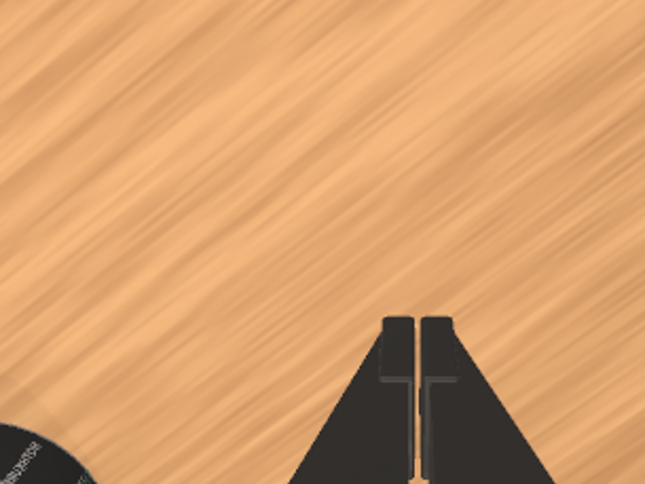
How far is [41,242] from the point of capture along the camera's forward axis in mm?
289

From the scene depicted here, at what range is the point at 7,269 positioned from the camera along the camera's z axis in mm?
293

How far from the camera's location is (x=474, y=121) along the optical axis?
26.0 centimetres

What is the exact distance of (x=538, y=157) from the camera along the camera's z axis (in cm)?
26.2

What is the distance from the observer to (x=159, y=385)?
304 mm

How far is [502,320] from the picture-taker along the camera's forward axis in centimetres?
28.3

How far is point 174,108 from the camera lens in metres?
0.268

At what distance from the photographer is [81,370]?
0.304 meters

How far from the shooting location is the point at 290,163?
0.271 metres
